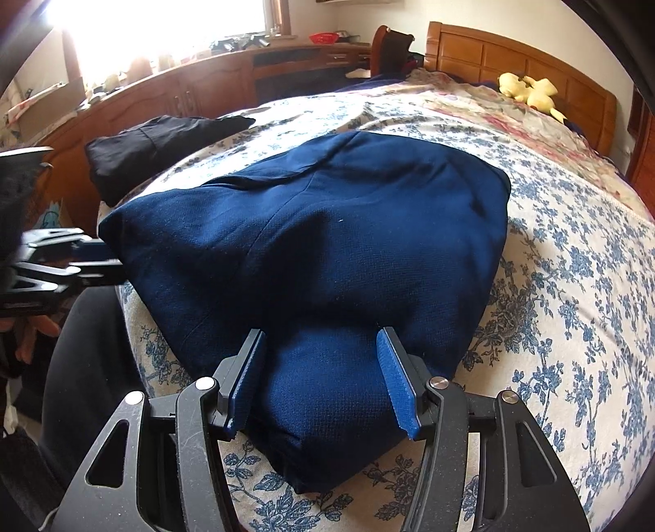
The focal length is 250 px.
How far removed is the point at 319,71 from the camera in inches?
47.87

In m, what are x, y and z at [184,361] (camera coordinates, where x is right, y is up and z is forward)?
(-0.075, -0.049, 0.118)

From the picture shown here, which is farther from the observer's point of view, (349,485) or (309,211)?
(309,211)

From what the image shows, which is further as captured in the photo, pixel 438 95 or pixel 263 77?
pixel 263 77

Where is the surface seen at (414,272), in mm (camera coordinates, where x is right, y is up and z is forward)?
(53, -1, 135)

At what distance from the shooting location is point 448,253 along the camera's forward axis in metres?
0.15

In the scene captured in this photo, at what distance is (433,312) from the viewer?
125 mm

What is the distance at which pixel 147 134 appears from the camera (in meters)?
0.36

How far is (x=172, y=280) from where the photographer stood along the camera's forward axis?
0.13 metres

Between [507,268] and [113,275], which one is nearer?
[113,275]

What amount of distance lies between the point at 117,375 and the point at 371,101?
0.90m

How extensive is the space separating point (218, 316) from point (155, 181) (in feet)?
1.12

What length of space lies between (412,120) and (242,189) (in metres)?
0.52

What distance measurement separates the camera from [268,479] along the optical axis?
9.9 centimetres

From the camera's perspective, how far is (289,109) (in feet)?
1.96

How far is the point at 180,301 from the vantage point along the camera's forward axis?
0.405ft

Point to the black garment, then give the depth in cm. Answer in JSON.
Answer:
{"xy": [164, 147], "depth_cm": 35.9}

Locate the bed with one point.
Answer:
[573,295]

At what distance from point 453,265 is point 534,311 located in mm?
115
